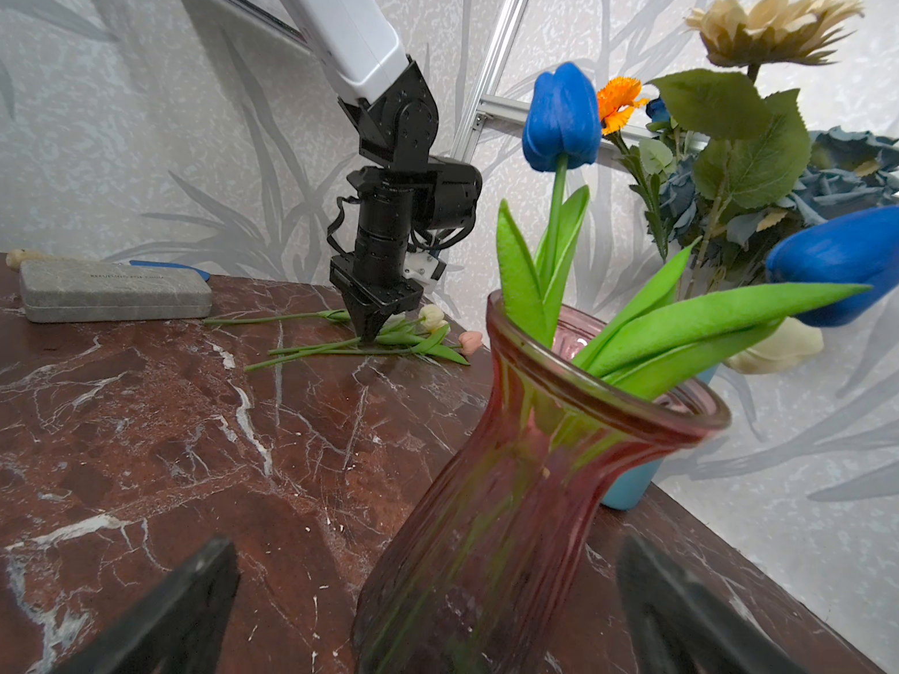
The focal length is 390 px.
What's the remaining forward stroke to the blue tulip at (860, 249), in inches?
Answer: ~2.7 in.
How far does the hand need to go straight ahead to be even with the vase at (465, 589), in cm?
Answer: ~4.3 cm.
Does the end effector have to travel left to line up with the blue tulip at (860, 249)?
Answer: No.
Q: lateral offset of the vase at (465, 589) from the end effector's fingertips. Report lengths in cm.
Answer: Right 2.1 cm.
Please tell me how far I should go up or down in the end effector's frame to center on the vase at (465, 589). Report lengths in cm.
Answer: Down 8.5 cm.
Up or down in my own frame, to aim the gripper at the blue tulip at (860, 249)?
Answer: Up.
